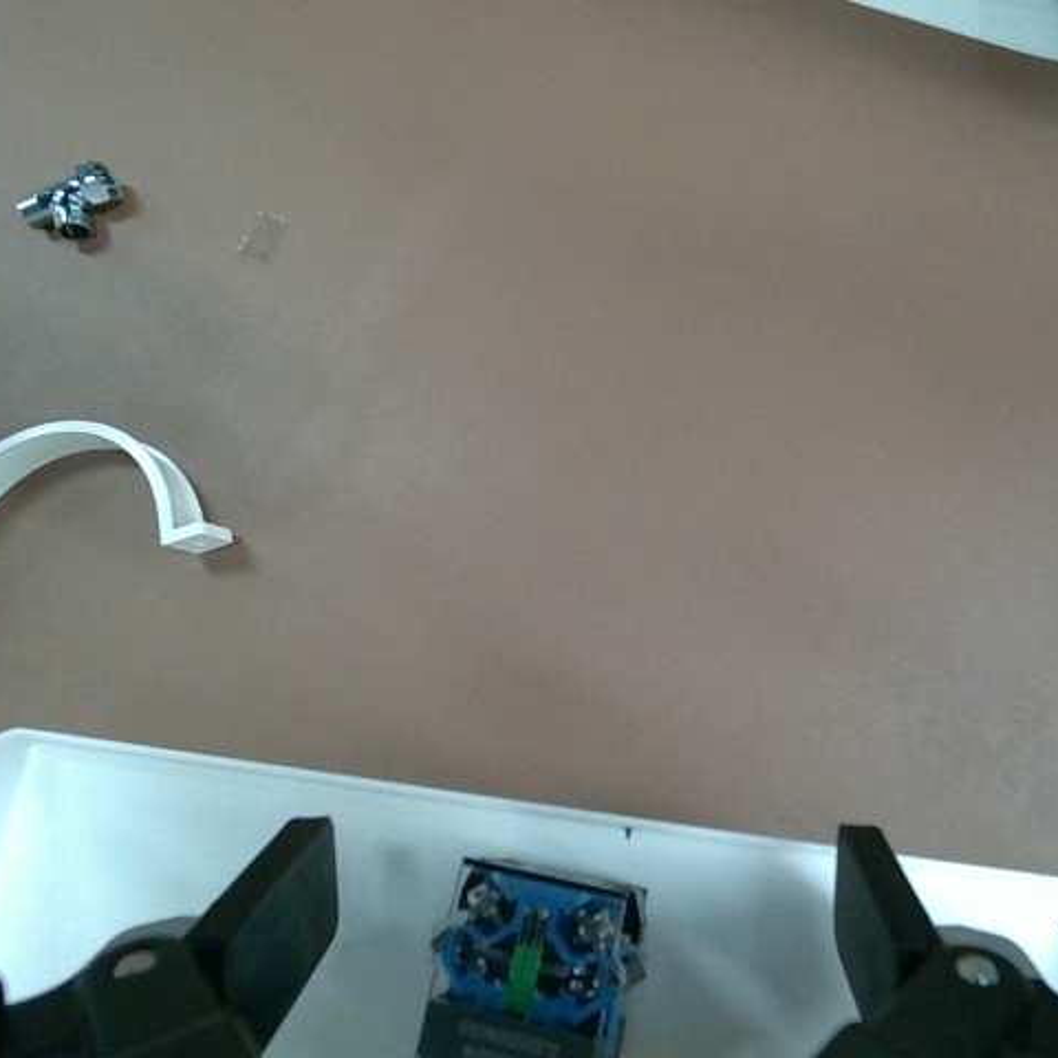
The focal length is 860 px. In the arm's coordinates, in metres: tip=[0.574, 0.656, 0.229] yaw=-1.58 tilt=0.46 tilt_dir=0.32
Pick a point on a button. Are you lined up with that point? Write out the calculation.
Button: at (532, 966)
Where the gripper would land: (611, 839)
Error right in the picture ≈ -0.012 m
Error up in the picture ≈ -0.022 m
Picture right, in the arm's axes = (cos(yaw), sin(yaw)) = (cos(-1.58), sin(-1.58)) = (-0.009, -1.000)
Picture up, in the arm's axes = (-sin(yaw), cos(yaw)) = (1.000, -0.009)
Move = error right × picture right + error up × picture up = -0.012 × (-0.009, -1.000) + (-0.022) × (1.000, -0.009) = (-0.022, 0.012) m
Goal = tip + move = (0.574, 0.656) + (-0.022, 0.012) = (0.552, 0.668) m
Distance to move = √((-0.022)² + 0.012²) = 0.025 m
Lined up (within 0.02 m)? 0.025 ≥ 0.02, so no
